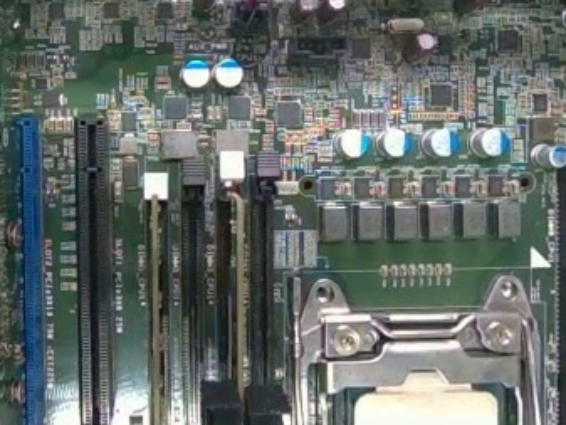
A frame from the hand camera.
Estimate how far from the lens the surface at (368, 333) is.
I'd say 20.4 cm.
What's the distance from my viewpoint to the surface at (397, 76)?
Its depth is about 20.2 cm.
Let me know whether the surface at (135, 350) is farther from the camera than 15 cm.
Yes
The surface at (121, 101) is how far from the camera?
I'd estimate 19.0 cm.
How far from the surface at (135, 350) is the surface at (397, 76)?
Just about 11.3 cm.
